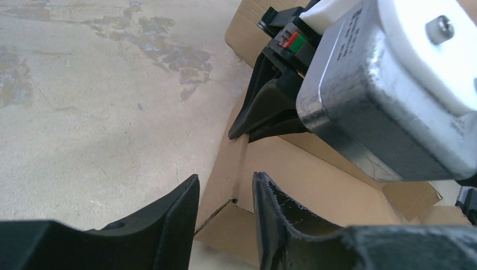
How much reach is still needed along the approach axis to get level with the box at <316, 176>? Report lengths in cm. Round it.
10 cm
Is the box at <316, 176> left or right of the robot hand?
right
